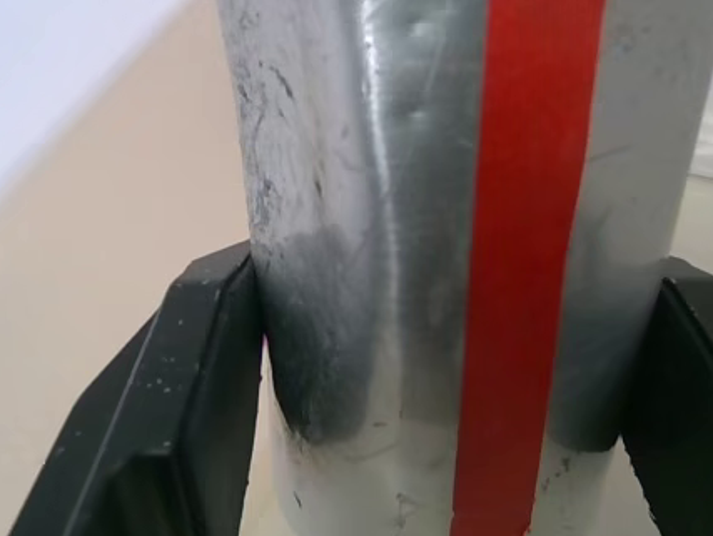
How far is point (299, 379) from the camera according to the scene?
0.267 feet

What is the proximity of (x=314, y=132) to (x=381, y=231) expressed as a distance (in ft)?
0.037

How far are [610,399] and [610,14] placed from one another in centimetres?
4.5

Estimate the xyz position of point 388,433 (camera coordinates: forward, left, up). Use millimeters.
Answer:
(75, -4, -18)

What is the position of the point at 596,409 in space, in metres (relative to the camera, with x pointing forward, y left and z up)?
(0.077, -0.028, -0.017)

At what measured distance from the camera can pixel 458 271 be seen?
6.2 cm

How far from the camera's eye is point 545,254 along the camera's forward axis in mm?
61

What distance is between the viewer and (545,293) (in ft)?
0.208

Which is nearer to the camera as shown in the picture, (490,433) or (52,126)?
(490,433)

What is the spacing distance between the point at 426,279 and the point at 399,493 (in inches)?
1.21

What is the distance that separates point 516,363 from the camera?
2.65 inches

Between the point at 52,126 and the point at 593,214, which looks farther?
the point at 52,126

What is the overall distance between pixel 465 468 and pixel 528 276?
0.026m

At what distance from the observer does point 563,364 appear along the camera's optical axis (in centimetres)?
6.9

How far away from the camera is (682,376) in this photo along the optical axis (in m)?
0.072

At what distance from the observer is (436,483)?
0.253 ft

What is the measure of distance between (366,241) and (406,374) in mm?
16

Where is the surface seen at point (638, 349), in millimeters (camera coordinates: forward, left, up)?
(77, -33, -10)

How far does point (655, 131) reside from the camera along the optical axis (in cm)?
6.0

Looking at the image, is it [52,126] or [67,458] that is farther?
[52,126]

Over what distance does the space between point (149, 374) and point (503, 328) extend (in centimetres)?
3.6
